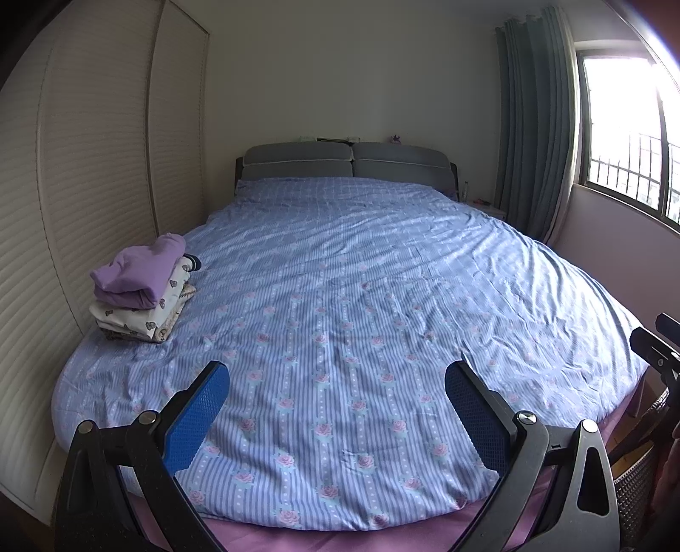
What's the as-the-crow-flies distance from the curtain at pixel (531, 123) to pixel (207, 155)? My estimate is 116.8 in.
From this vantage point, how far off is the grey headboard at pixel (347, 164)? Its depth is about 75.6 in.
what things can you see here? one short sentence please there's a bed with a striped floral cover, a stack of folded fabric, a curtain, a window and two gripper jaws.
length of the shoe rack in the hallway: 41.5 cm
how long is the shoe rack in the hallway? 41.5 cm
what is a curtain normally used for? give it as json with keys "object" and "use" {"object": "curtain", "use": "covering a window to block light and give privacy"}
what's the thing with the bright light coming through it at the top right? a window
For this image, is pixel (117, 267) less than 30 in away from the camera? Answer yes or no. yes
